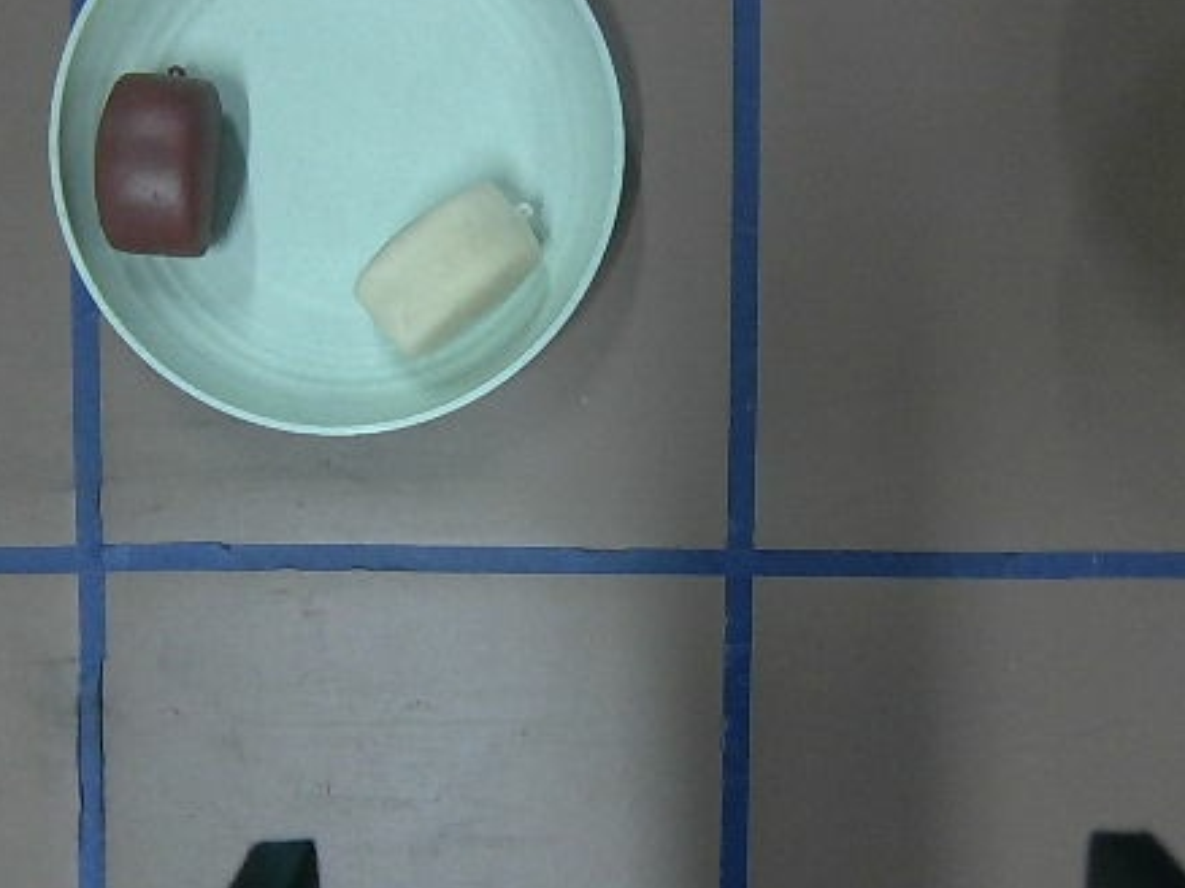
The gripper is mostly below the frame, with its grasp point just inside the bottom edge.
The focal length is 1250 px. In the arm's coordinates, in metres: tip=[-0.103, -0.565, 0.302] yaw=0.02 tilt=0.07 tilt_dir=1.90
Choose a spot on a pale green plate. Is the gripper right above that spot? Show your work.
Pale green plate: at (401, 47)
Spot straight below the gripper: (650, 543)
Error right in the picture ~ -0.088 m
Error up in the picture ~ 0.181 m
Picture right, in the arm's axes = (cos(yaw), sin(yaw)) = (cos(0.02), sin(0.02)) = (1.000, 0.020)
Picture up, in the arm's axes = (-sin(yaw), cos(yaw)) = (-0.020, 1.000)
Move = error right * picture right + error up * picture up = -0.088 * (1.000, 0.020) + 0.181 * (-0.020, 1.000) = (-0.092, 0.179) m
Target = tip + move = (-0.103, -0.565) + (-0.092, 0.179) = (-0.195, -0.386) m
Length of the move = sqrt((-0.092)**2 + 0.179**2) = 0.201 m
Lined up (within 0.02 m)? 0.201 >= 0.02, so no
